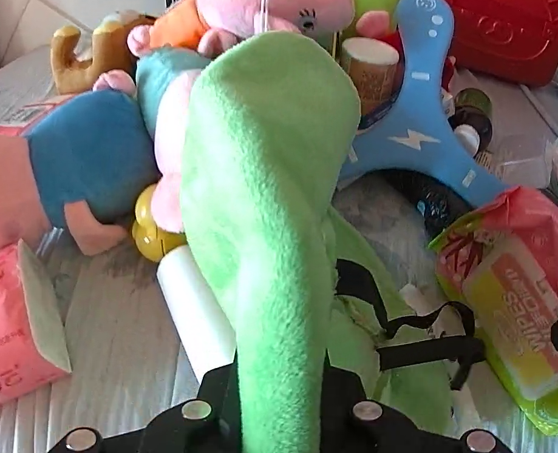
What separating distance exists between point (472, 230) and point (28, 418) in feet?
0.983

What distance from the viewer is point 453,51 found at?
46.0 cm

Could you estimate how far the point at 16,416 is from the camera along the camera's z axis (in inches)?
6.79

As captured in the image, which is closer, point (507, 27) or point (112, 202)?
point (112, 202)

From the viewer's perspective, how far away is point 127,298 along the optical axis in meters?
0.236

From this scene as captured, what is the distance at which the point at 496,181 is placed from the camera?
0.832 feet

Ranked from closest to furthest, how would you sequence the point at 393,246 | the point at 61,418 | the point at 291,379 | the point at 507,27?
1. the point at 291,379
2. the point at 61,418
3. the point at 393,246
4. the point at 507,27

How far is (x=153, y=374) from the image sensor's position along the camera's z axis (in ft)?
0.666

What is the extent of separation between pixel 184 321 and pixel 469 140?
0.834 feet

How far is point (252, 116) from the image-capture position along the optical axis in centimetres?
8.9

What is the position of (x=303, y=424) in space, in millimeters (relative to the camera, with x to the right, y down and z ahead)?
(5, 40, 68)

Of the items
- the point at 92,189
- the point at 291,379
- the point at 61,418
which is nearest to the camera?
the point at 291,379

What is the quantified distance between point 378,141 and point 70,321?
0.263 m

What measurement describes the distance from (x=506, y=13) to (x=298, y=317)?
561mm

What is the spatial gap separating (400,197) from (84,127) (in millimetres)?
253

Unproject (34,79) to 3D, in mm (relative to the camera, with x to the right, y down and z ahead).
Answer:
(-396, -246, 480)

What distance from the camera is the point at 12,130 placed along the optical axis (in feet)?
0.863

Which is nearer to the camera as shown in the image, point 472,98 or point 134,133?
point 134,133

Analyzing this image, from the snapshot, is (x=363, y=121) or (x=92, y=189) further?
(x=363, y=121)

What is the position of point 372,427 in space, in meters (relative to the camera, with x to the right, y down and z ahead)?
(0.020, 0.043, 0.069)

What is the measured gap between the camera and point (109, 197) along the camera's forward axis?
0.238m

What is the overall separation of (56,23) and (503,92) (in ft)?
2.667

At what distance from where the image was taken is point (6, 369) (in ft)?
0.506
